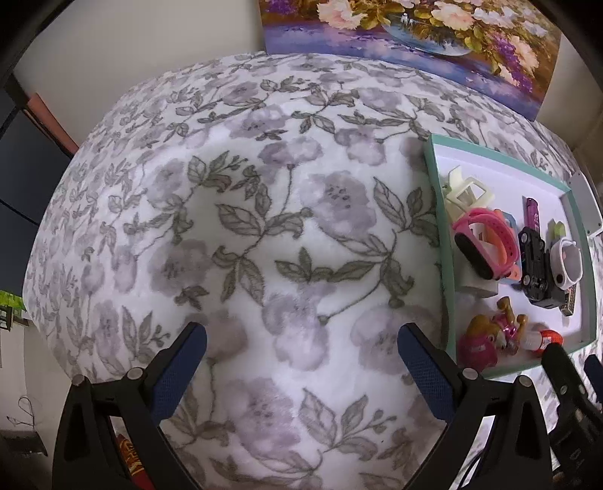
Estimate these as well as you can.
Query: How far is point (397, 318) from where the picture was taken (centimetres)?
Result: approximately 16.7 cm
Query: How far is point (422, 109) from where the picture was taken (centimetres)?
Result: approximately 23.4 cm
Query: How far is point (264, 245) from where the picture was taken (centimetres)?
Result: approximately 19.7 cm
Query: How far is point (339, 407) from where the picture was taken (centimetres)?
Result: approximately 15.0 cm
